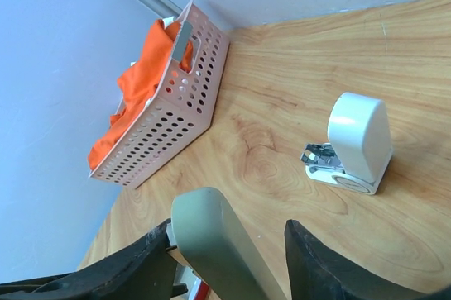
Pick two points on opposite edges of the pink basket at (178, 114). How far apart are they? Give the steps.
Real size ≈ 31.3 cm
Opposite edges: (129, 186), (217, 29)
Apparent size = √((217 - 129)² + (186 - 29)²) = 180 px
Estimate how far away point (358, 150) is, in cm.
12.8
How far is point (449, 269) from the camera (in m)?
0.137
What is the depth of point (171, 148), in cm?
47.7
